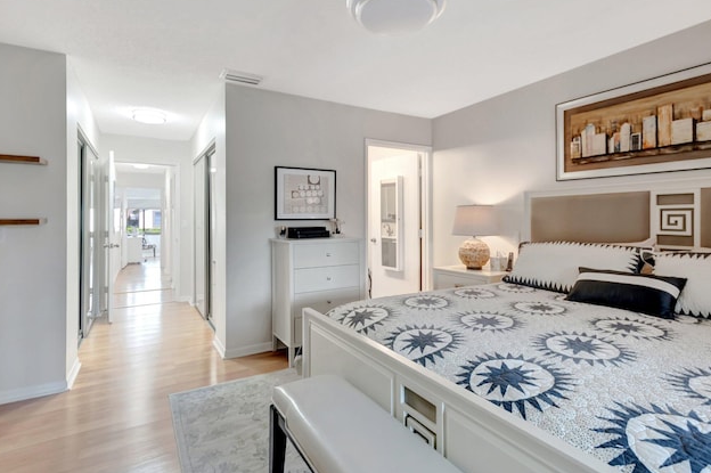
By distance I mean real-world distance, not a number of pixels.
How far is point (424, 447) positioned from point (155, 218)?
1463cm

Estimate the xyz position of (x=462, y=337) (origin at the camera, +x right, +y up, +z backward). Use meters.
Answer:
(0.42, -0.40, -1.47)

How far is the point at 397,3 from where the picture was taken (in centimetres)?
169

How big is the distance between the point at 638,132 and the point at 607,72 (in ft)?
1.73

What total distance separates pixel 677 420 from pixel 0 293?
3.50 metres

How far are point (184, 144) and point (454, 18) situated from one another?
4.33 metres

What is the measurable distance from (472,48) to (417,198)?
2.05 metres

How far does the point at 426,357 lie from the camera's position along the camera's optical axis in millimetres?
1372

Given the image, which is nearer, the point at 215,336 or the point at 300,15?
the point at 300,15

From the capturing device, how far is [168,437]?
81.9 inches

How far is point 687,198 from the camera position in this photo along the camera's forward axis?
7.62ft

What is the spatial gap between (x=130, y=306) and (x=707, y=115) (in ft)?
20.3

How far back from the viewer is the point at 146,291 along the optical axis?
615 cm

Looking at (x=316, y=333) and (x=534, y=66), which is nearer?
(x=316, y=333)

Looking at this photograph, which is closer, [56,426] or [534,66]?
[56,426]

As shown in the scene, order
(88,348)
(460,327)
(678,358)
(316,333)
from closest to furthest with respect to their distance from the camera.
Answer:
1. (678,358)
2. (460,327)
3. (316,333)
4. (88,348)

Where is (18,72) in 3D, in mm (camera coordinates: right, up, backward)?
(-2263, 1103, -2486)

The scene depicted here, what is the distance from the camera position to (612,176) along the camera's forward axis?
2.75 meters

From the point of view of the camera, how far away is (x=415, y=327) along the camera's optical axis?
1633 mm

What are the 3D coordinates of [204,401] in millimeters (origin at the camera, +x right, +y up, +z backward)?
(-995, -1088, -2451)

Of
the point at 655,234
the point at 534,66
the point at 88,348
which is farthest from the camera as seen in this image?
the point at 88,348

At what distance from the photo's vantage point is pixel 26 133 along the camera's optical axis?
251cm

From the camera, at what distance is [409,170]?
4.54m
